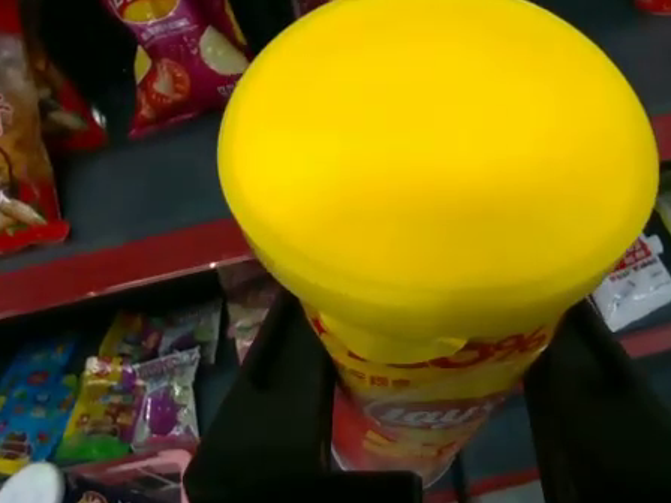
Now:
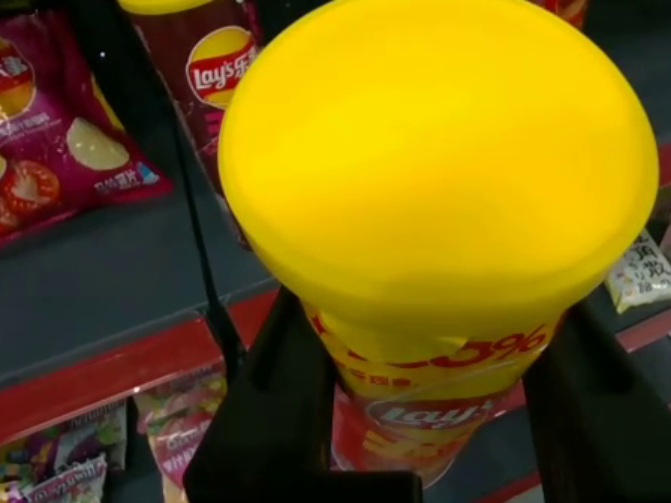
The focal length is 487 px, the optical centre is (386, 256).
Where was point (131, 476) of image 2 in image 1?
[218, 369]
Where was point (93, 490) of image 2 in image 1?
[187, 374]
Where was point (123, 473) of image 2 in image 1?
[212, 366]
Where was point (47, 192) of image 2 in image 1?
[180, 89]
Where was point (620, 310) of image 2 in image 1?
out of view
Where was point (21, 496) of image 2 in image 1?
[132, 370]
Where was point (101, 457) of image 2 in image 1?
[196, 349]
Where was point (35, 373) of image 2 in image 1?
[156, 231]
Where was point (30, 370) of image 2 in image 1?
[153, 229]
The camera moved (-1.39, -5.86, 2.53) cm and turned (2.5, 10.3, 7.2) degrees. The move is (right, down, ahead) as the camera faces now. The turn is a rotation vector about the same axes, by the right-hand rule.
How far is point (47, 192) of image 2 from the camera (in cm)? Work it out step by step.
In image 1: (180, 89)
Lens distortion: small
Without the rotation = (180, 89) rotated by (-2.5, -10.3, -7.2) degrees = (50, 132)
Parallax in y = 132 − 192 = -60 px
Pixels from centre = 132 − 256 = -124 px
Depth = (focal length × move down − pixels from centre × move ahead) ÷ parallax = (487 × (-5.86) − (-124) × 2.53) ÷ (-60) = (-2853.82 − (-313.72)) ÷ (-60) = -2540.1 ÷ (-60) = 42.3 cm
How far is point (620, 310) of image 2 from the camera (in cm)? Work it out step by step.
In image 1: out of view, so can't triangulate
Depth ≈ 80.2 cm
